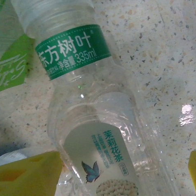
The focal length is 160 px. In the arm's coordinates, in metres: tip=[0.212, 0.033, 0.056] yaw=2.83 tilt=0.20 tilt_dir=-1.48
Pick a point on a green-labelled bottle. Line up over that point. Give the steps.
Green-labelled bottle: pixel (7, 61)
Going straight down, the gripper lands at: (124, 158)
Offset right in the image ≈ -0.076 m
Offset up in the image ≈ 0.055 m
Image right, in the arm's axes = (cos(yaw), sin(yaw)) = (cos(2.83), sin(2.83)) = (-0.952, 0.307)
Image up, in the arm's axes = (-sin(yaw), cos(yaw)) = (-0.307, -0.952)
Move = offset right · image right + offset up · image up = -0.076 · (-0.952, 0.307) + 0.055 · (-0.307, -0.952) = (0.055, -0.076) m
New position = tip + move = (0.212, 0.033) + (0.055, -0.076) = (0.267, -0.043) m
Distance to move = √(0.055² + (-0.076)²) = 0.094 m
Lined up before moving (within 0.02 m)? 0.094 ≥ 0.02, so no
